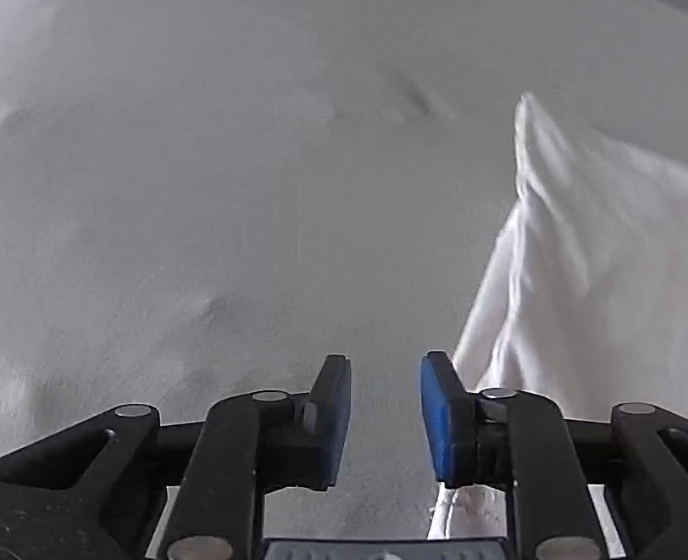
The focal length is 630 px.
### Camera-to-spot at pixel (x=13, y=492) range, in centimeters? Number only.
7.1

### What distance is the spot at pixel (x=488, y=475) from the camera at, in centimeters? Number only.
10.1

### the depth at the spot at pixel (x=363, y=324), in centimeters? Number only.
25.8

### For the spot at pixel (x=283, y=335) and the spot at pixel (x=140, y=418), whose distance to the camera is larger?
spot at pixel (x=283, y=335)

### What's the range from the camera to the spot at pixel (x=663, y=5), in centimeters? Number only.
54.5

